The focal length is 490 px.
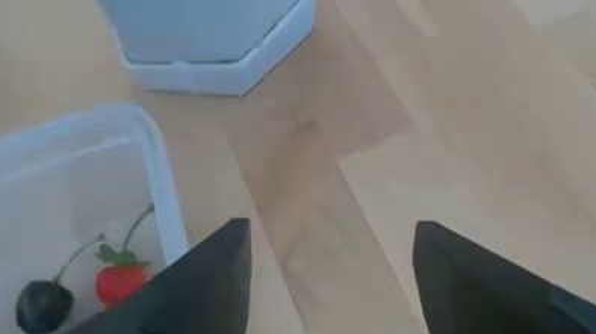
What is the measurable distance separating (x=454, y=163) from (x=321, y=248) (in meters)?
0.078

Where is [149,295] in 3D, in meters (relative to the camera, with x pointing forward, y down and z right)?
(0.071, 0.019, -0.022)

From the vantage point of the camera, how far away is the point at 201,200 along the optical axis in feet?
0.833

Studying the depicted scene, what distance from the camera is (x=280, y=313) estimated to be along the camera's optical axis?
220mm

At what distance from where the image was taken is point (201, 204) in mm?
253

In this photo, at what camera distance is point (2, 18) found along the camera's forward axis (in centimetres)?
34.9

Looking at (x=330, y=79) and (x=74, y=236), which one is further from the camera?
(x=330, y=79)

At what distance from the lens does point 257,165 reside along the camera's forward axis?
260 mm

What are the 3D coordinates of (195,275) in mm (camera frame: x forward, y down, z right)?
(78, 17, -16)

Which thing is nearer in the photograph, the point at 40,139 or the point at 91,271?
the point at 40,139

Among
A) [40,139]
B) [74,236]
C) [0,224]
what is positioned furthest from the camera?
[74,236]

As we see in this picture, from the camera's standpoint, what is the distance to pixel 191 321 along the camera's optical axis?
0.212ft

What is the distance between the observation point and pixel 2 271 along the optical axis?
244mm

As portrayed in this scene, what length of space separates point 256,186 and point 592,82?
0.181 meters

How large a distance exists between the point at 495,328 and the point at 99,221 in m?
0.217

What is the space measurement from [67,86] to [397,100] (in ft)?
0.661

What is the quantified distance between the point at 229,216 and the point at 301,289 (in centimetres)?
5.3

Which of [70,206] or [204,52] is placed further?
[204,52]

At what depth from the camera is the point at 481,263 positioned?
8.4cm

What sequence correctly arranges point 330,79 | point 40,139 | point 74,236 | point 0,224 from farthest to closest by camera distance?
1. point 330,79
2. point 74,236
3. point 0,224
4. point 40,139

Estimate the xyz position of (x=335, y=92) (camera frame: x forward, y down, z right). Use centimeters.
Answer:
(27.8, -4.1, 2.0)

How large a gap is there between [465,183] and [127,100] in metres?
0.196

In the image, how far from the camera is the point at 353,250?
9.07 inches
